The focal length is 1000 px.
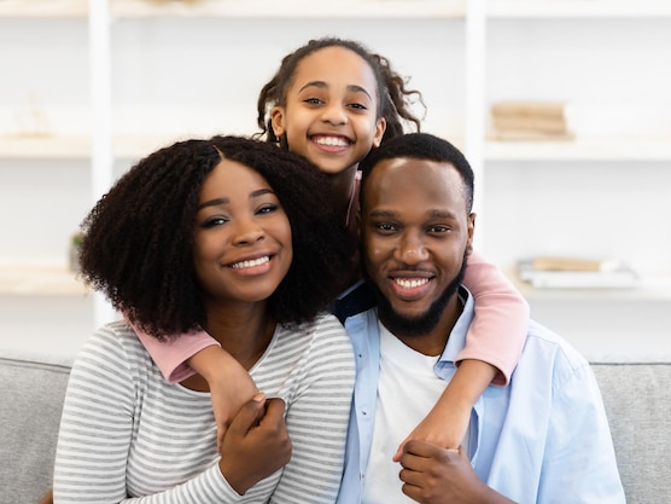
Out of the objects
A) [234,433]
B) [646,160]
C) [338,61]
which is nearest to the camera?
[234,433]

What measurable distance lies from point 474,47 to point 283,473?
1.91 m

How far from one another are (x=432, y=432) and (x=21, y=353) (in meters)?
0.80

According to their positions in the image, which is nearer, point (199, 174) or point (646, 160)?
point (199, 174)

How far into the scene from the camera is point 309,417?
5.01 feet

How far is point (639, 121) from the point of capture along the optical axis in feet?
11.3

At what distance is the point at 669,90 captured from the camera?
11.3 feet

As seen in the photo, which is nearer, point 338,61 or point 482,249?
point 338,61

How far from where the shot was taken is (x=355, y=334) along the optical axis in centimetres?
165

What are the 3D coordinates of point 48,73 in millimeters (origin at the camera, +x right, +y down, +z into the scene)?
(-1001, -624, 3477)

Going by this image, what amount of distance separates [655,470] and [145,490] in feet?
2.68

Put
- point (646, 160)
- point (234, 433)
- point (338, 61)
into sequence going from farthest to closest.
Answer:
point (646, 160), point (338, 61), point (234, 433)

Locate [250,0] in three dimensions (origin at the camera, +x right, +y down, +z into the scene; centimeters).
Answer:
(-26, -78, 310)

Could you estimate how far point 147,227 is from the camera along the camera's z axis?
1.45 metres

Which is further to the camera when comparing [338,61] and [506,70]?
[506,70]

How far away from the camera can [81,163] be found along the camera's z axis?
139 inches

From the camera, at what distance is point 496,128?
329cm

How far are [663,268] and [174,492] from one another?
2502 millimetres

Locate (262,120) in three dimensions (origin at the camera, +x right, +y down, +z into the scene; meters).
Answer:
(-0.16, -0.28, 2.12)

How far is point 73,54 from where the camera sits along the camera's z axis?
3.47m

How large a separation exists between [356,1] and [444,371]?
1.76m

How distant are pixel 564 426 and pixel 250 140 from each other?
65cm

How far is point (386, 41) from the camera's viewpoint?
11.2ft
